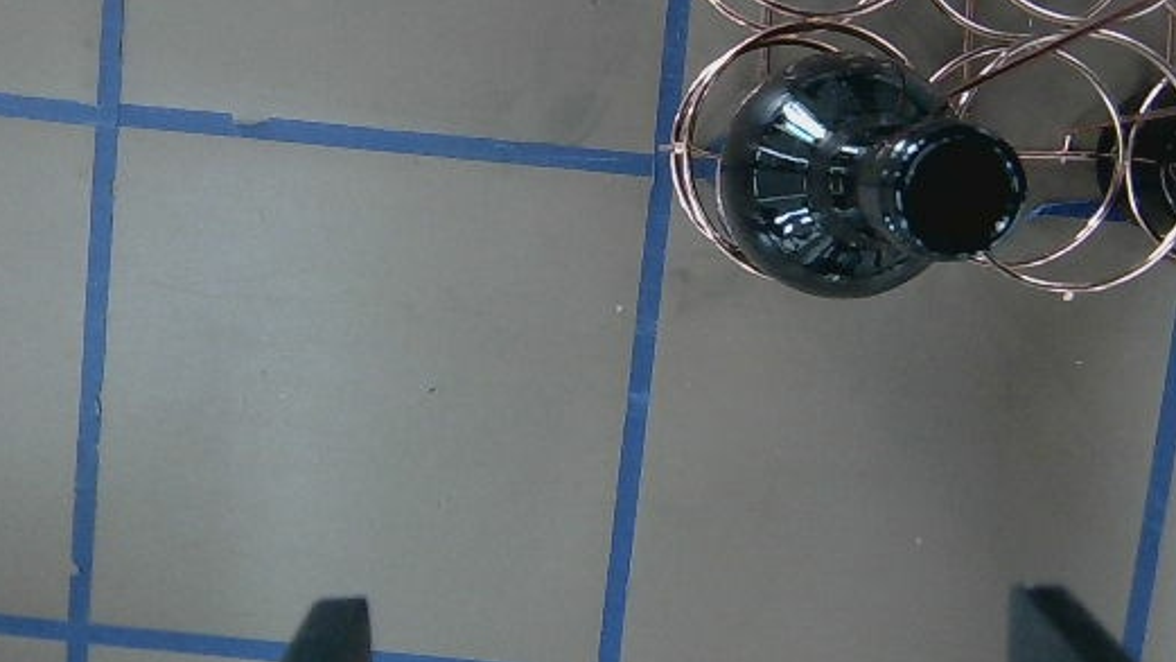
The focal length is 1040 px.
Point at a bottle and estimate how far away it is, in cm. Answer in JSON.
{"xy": [854, 184], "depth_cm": 24.8}
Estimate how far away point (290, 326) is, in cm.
46.4
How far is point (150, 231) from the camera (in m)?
0.46
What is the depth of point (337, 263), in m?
0.46
